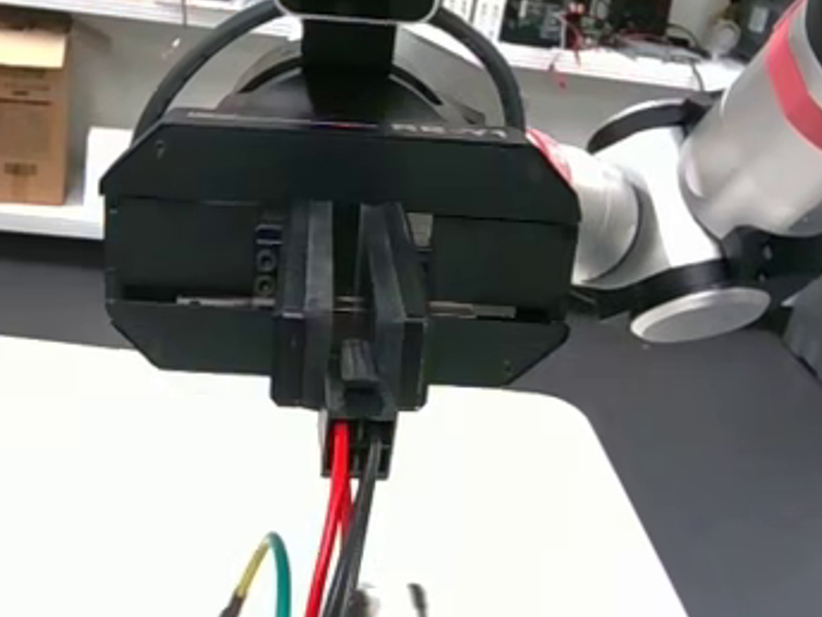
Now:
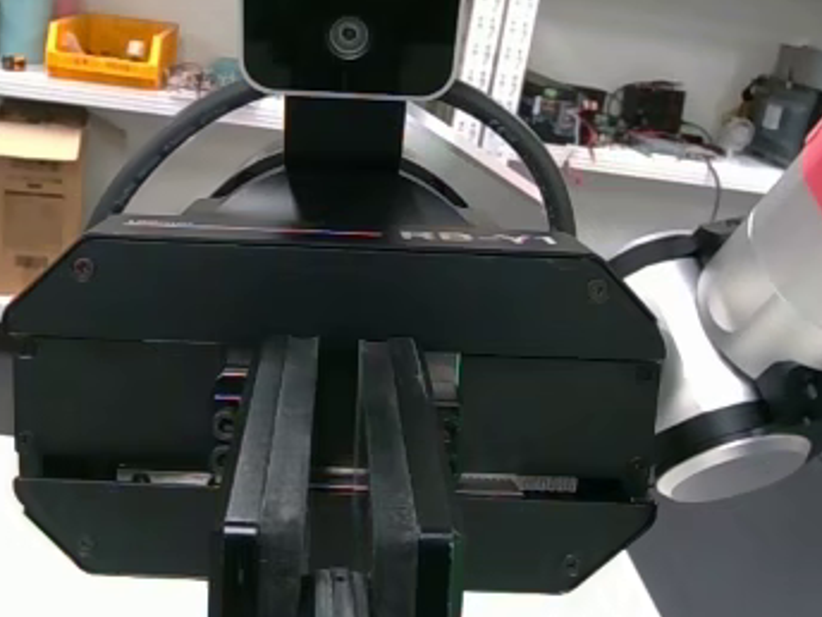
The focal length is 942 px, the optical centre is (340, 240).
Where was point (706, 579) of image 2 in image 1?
[678, 469]
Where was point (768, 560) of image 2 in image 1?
[738, 451]
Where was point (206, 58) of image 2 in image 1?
out of view
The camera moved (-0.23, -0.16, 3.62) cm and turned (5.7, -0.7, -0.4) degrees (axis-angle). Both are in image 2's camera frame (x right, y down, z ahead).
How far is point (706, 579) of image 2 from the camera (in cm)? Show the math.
Match in image 1: (678, 469)
Lens distortion: small
Corrected for the turn = (678, 469) rotated by (-5.7, 0.7, 0.4) degrees = (699, 575)
Disparity in x = 699 - 706 = -7 px, too small to triangulate
Depth ≈ 230.1 cm
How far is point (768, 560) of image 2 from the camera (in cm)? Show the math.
Match in image 1: (738, 451)
Lens distortion: small
Corrected for the turn = (738, 451) rotated by (-5.7, 0.7, 0.4) degrees = (761, 556)
Disparity in x = 761 - 768 = -7 px, too small to triangulate
Depth ≈ 243.6 cm
